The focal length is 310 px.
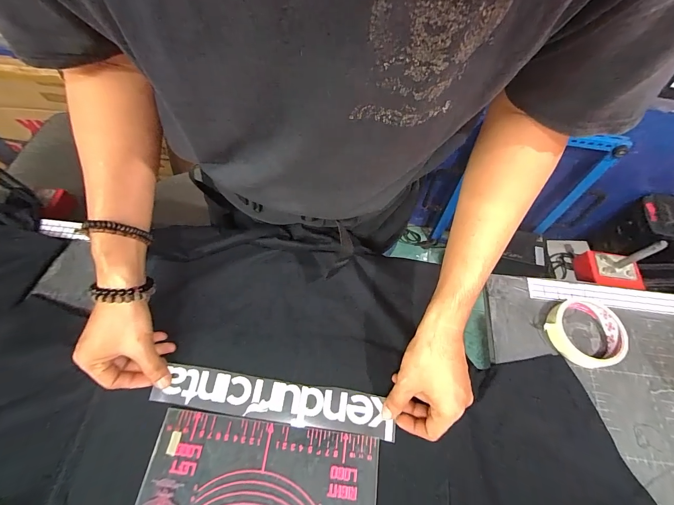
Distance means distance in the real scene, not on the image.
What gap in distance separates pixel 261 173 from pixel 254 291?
225 millimetres

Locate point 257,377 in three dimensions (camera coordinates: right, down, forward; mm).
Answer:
(-103, 162, 405)

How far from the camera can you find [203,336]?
427 millimetres

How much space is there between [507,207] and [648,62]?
0.461 feet

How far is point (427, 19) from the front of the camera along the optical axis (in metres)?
0.162

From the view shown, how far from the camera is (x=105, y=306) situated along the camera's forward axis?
0.341m

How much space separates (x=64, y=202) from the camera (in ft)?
1.861

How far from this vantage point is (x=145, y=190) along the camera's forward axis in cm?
37.0

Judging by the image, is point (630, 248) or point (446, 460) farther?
point (630, 248)

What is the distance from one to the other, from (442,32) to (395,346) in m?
0.356

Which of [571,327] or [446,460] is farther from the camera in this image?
[571,327]

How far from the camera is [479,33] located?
0.168 m

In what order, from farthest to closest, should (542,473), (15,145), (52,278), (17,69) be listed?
1. (15,145)
2. (17,69)
3. (52,278)
4. (542,473)

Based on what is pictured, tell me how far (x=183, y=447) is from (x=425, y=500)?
0.282 m

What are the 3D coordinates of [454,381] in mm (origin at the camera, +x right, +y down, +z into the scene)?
(121, 133, 322)

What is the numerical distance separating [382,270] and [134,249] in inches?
12.86

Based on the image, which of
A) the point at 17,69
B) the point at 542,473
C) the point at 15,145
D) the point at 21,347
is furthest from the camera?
the point at 15,145

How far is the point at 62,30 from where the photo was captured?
25.8 centimetres

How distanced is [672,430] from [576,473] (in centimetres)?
14.7

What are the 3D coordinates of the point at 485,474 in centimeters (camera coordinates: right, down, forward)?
(17.3, 25.8, 36.4)

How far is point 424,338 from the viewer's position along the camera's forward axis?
333 millimetres

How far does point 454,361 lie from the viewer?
32.8 centimetres

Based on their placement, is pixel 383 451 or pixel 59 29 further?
pixel 383 451
